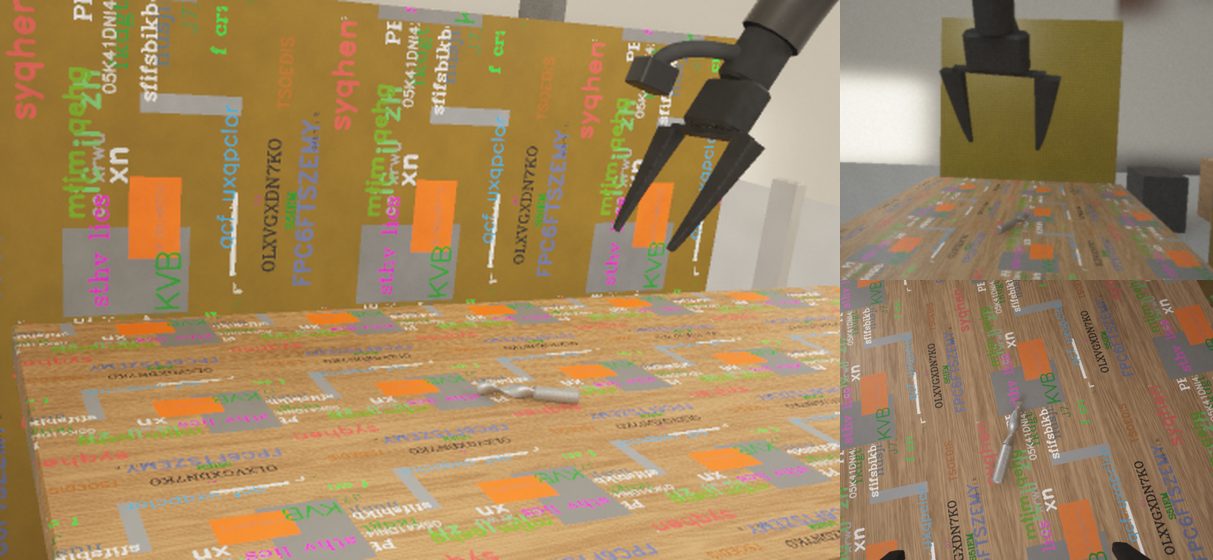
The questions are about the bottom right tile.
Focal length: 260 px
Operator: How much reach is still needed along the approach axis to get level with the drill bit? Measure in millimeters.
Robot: 150 mm.
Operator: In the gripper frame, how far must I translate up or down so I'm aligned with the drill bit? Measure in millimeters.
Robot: 7 mm up.
